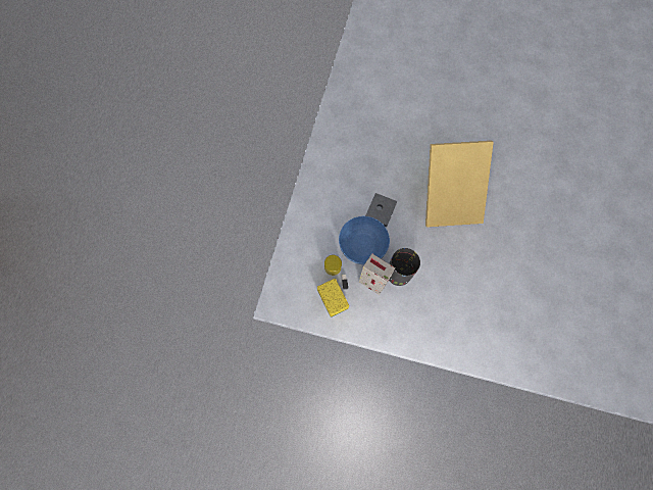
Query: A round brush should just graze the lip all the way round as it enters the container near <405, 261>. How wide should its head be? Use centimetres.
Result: 7.5
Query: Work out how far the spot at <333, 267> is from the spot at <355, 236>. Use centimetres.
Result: 13.6
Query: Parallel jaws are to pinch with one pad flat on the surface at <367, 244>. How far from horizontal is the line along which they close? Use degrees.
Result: 90
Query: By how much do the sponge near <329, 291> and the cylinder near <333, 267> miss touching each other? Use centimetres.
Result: 1.8
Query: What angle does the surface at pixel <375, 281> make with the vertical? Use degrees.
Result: 0
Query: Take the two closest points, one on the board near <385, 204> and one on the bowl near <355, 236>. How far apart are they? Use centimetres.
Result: 2.1
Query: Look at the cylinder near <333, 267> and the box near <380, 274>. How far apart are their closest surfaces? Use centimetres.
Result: 6.2
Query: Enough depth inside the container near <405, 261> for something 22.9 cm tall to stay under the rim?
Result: No.
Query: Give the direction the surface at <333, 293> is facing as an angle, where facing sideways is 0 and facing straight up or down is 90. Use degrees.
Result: 90
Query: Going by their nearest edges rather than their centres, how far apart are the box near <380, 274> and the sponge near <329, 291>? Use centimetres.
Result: 6.0
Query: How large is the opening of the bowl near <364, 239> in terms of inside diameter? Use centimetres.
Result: 14.2
